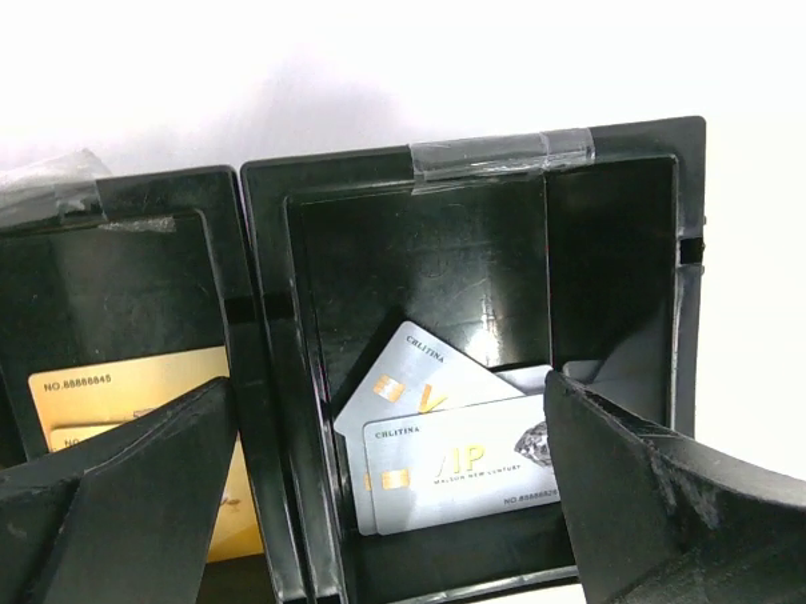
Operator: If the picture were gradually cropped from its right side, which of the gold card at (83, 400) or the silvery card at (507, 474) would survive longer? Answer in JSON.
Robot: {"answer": "the gold card"}
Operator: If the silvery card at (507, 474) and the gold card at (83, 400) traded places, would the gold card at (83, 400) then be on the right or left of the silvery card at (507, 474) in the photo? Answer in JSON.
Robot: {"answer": "right"}
